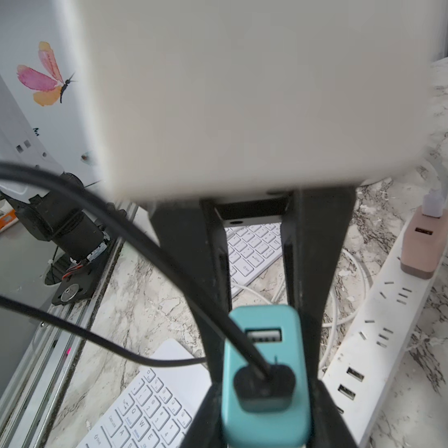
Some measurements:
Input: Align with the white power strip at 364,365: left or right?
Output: right
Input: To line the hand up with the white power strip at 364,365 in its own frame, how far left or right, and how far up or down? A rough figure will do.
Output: right: 0.08m, down: 0.09m
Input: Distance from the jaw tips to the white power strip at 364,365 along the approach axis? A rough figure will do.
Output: 0.09m
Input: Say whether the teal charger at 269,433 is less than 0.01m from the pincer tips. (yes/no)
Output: no
